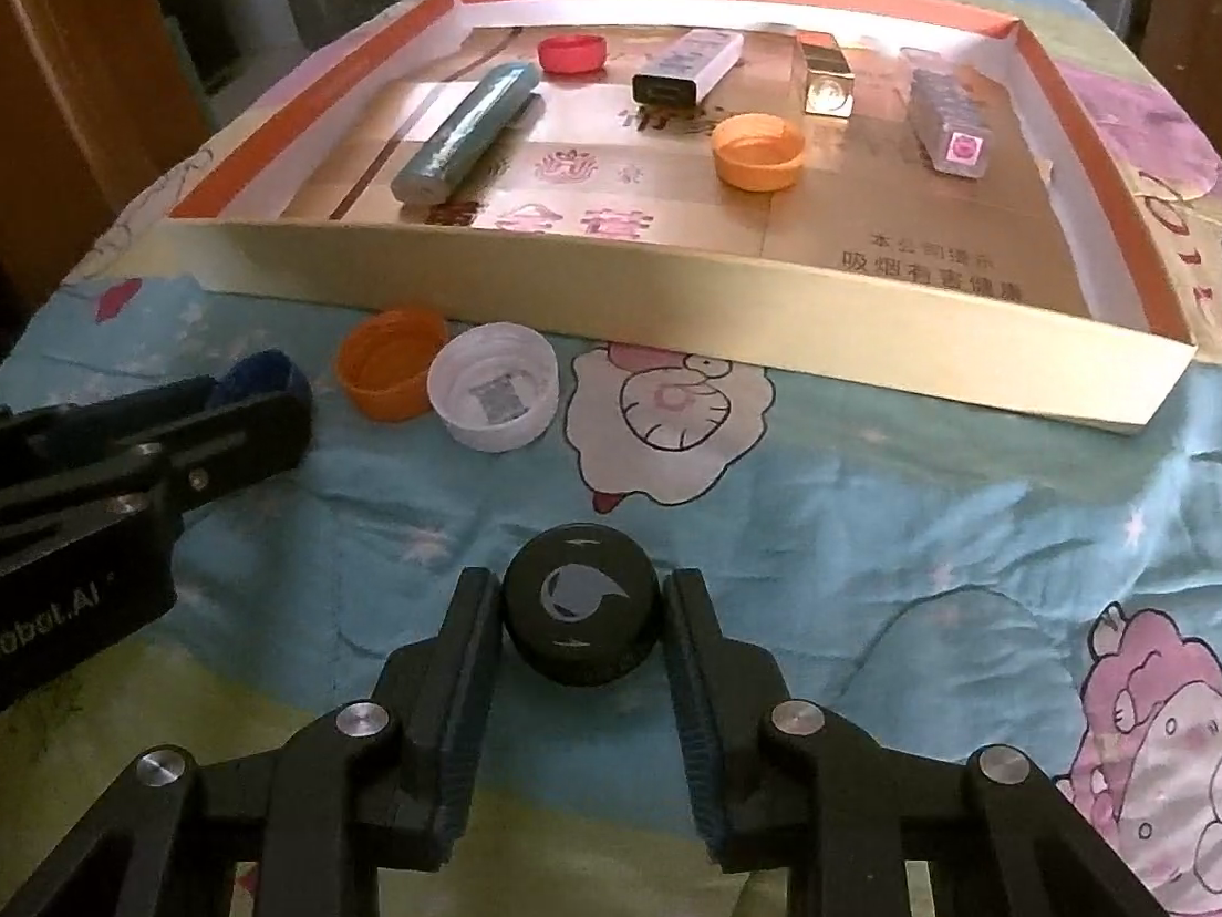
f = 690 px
> Turn the photo upside down with a half-turn. Is the orange cap at pixel (386,356) then to the right or left of the black cap at pixel (583,590)?
Right.
> Which has less clearance from the photo's top edge, the white cap at pixel (490,380) or the black cap at pixel (583,590)?
The white cap.
> After an up-down flip of the picture, where would the black cap at pixel (583,590) sit relative to the orange cap at pixel (386,356): left or right?
Right.
